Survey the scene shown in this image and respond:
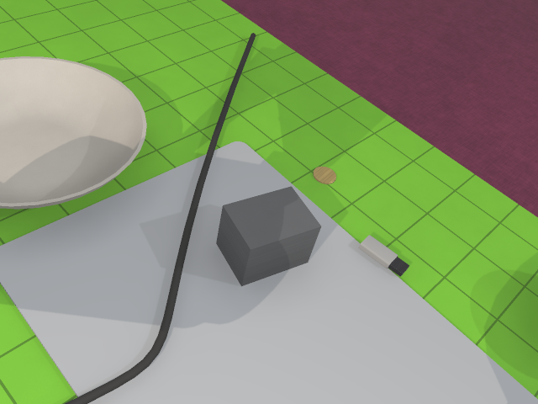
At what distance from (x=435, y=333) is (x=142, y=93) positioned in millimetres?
349

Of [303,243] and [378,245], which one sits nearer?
[303,243]

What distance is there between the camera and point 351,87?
1.791m

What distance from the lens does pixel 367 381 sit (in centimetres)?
36.7

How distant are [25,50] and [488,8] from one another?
2.344 m

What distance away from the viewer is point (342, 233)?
1.494ft

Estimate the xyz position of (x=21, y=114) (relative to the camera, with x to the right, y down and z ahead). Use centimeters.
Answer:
(-21.8, -7.7, 48.2)

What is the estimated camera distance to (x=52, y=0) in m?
0.628

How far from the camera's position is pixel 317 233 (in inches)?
15.80

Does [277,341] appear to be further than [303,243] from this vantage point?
No

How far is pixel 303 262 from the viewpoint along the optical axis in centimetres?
42.3

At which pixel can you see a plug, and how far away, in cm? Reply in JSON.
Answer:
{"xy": [383, 255], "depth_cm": 43.7}

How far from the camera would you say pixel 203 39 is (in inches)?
24.78

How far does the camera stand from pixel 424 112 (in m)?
1.765

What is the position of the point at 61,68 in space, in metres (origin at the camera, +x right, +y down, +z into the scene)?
(-0.187, -0.120, 0.493)

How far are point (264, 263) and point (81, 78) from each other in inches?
9.79

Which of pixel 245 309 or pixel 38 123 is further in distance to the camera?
pixel 38 123

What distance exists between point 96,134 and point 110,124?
1.5 centimetres
